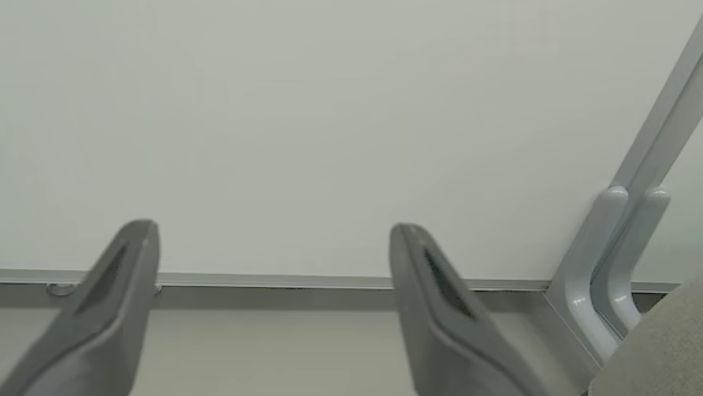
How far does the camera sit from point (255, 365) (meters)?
around 0.683 m
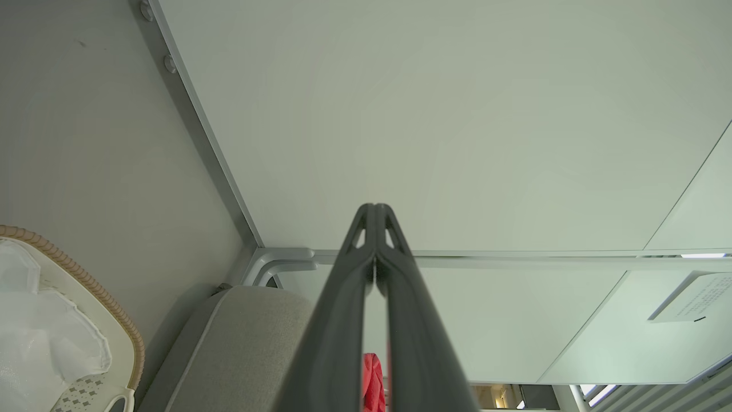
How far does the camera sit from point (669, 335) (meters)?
around 1.044 m
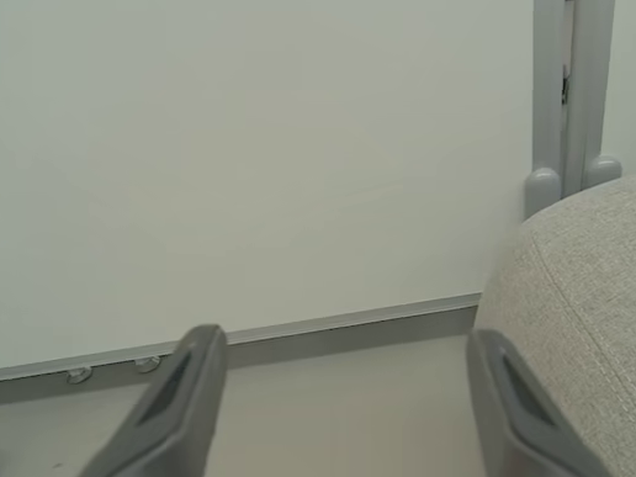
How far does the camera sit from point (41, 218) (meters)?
around 0.717 m
